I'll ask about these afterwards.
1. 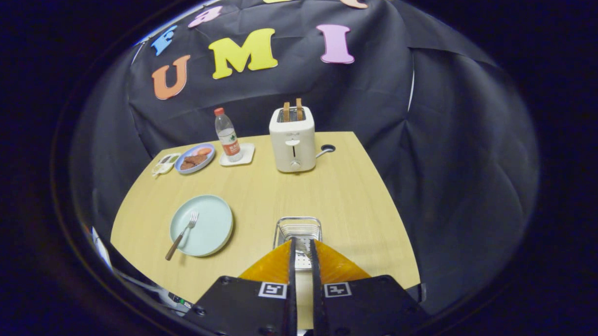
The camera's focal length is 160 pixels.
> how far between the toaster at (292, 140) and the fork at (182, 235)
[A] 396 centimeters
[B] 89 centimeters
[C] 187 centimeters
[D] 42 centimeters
D
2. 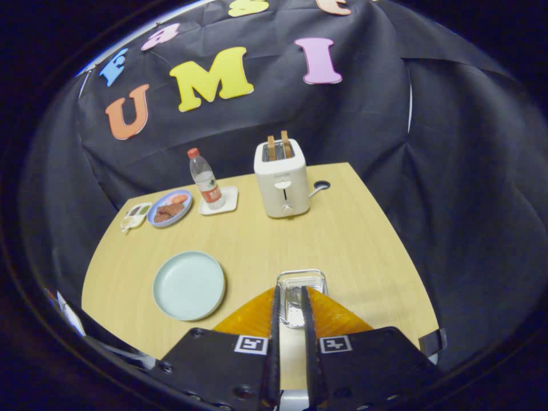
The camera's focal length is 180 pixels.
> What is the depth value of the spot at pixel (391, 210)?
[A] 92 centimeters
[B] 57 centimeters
A
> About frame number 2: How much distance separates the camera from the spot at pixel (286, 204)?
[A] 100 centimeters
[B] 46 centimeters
B
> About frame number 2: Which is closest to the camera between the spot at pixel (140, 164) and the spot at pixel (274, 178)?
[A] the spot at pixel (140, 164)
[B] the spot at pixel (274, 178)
B
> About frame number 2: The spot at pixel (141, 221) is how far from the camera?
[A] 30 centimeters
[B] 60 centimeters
B
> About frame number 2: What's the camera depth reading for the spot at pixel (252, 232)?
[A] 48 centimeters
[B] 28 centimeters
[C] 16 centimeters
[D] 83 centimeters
A
